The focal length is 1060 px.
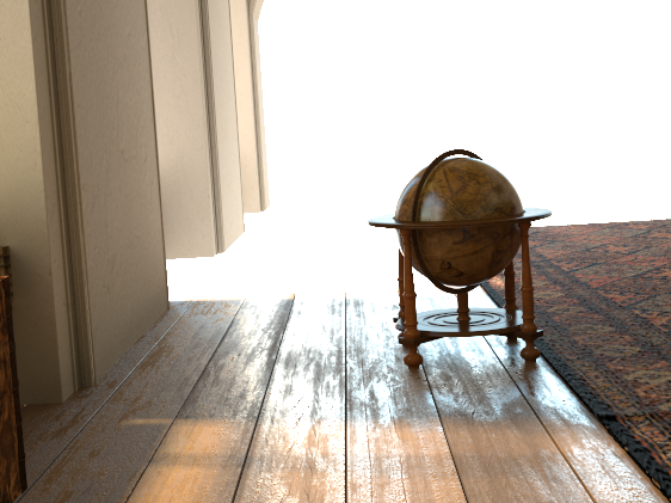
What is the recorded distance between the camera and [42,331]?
6709 mm

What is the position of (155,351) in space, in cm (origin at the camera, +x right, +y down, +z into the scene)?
(-140, 78, 822)

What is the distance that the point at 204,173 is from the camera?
47.4 ft

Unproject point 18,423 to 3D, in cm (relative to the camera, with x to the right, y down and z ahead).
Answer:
(-86, 46, 285)

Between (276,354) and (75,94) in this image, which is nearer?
(75,94)

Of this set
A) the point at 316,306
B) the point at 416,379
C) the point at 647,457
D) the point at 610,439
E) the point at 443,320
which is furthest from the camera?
the point at 316,306

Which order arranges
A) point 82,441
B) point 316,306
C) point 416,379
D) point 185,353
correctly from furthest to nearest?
point 316,306 > point 185,353 > point 416,379 > point 82,441

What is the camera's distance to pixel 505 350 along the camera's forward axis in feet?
24.8

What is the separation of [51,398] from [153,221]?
3232 mm

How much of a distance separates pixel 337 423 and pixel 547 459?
1.29m

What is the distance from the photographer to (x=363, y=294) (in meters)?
10.5

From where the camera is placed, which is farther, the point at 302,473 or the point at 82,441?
the point at 82,441

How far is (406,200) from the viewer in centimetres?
727

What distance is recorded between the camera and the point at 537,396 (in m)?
6.28

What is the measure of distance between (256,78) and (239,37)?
0.97 m

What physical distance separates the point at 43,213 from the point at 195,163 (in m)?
7.88

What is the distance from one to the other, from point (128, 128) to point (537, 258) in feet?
17.6

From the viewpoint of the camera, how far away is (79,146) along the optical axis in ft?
23.5

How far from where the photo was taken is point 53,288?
21.9 feet

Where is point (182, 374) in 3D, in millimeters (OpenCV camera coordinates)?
(-1072, 857, 7373)

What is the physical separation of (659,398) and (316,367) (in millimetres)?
2371

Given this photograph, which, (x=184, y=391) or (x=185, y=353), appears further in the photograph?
(x=185, y=353)

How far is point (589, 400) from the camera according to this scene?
601cm
